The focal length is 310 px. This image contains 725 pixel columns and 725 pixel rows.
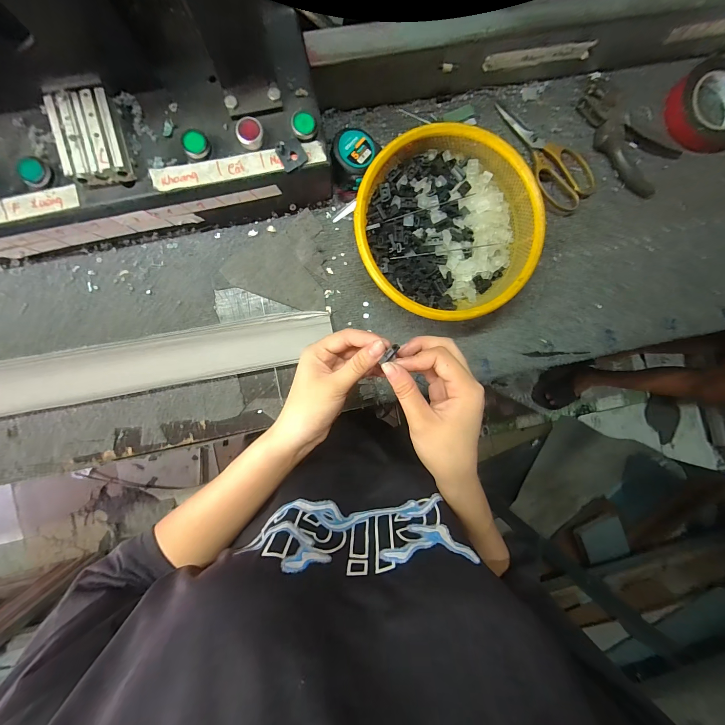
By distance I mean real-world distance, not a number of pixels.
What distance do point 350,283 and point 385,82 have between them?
0.264 metres

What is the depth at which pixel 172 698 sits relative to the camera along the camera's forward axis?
146 millimetres

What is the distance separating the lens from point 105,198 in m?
0.348

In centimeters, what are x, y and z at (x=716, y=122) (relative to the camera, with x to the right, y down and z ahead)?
(57.9, -39.3, 51.0)

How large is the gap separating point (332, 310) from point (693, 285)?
589 mm

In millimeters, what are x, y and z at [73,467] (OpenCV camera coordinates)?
(-401, 146, 433)

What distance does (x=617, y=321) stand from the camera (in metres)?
0.482

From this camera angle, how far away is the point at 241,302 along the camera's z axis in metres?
0.443

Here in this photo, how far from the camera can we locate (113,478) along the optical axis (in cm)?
144.1

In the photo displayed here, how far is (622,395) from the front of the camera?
5.558 ft

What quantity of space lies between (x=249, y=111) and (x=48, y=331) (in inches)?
15.43

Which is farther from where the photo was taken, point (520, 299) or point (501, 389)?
point (501, 389)

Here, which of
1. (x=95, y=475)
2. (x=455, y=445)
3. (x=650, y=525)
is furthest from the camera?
(x=95, y=475)

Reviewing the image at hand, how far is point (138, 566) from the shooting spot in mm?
282

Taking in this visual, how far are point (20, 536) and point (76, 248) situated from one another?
185.0 centimetres

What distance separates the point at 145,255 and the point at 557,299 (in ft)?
1.976

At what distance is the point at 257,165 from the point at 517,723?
49.5 cm

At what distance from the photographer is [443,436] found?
0.810 feet

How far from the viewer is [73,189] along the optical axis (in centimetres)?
34.9

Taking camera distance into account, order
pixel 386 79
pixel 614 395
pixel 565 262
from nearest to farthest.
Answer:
pixel 386 79 < pixel 565 262 < pixel 614 395

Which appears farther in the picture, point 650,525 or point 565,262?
point 650,525

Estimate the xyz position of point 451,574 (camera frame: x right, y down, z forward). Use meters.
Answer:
(0.061, 0.146, 0.214)

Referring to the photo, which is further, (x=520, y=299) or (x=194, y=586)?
(x=520, y=299)
